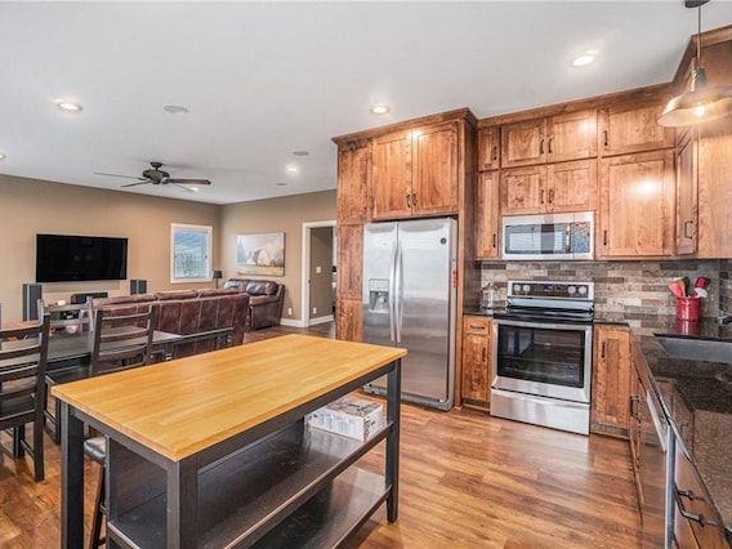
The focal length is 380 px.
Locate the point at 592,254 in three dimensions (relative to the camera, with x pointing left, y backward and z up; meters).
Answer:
(-1.86, -3.12, 0.16)

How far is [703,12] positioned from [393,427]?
2735 mm

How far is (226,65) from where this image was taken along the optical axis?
2.65m

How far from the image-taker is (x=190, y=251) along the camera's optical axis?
858 centimetres

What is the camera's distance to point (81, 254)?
684cm

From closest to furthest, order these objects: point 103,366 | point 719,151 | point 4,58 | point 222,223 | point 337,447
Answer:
point 337,447
point 719,151
point 4,58
point 103,366
point 222,223

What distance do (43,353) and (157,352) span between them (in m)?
0.96

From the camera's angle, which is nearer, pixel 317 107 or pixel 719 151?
pixel 719 151

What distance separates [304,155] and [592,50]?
3297 millimetres

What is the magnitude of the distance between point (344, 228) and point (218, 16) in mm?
2254

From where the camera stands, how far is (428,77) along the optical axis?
9.11 feet

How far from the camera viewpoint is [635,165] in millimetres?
2979

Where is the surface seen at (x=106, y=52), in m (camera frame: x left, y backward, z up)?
(1.69, -2.50, 1.45)

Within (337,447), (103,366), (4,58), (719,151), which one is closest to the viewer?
(337,447)

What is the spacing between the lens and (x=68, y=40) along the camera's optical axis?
238 cm

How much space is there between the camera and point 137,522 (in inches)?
49.2

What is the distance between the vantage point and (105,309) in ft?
12.8

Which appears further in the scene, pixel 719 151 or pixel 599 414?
pixel 599 414

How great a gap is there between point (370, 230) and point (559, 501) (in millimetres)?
2604

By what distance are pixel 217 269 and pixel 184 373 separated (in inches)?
320

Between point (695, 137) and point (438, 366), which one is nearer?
point (695, 137)

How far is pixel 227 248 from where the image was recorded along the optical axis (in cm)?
901

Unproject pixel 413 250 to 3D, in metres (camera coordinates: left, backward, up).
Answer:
(-0.44, -3.53, 0.22)
